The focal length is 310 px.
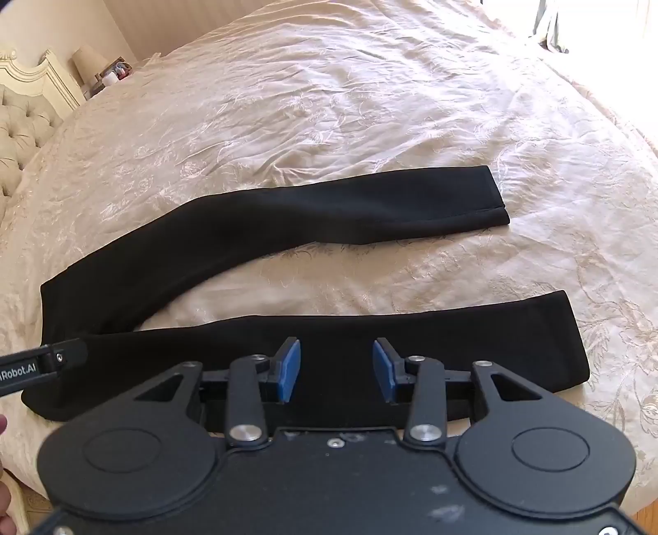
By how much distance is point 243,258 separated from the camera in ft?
1.17

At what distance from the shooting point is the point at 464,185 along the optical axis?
327mm

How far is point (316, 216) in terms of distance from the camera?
13.35 inches

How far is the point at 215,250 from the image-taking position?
36.5 centimetres

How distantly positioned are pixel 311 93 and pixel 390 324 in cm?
44.1

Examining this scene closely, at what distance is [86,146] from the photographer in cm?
70.7

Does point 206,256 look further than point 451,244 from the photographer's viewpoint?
Yes

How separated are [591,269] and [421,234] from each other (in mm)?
199

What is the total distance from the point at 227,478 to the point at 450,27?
0.90 m

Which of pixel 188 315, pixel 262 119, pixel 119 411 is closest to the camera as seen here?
pixel 119 411

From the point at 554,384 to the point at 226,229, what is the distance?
39.7 centimetres

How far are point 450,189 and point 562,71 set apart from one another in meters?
0.52

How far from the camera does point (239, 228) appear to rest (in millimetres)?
362

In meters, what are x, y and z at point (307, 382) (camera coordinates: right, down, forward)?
(-0.028, 0.098, 0.270)

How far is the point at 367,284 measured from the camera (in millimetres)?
307

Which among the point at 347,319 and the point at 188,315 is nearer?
the point at 347,319

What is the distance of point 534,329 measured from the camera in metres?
0.24

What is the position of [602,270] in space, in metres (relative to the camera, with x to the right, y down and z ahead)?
(0.287, -0.005, 0.242)

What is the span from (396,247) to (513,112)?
316 mm

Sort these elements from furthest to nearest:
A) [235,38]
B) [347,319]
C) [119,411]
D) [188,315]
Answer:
[235,38], [188,315], [347,319], [119,411]

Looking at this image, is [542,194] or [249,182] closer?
[542,194]

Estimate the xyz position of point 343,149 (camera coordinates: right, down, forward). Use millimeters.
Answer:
(8, -174, 402)

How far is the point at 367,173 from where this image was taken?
0.37 meters
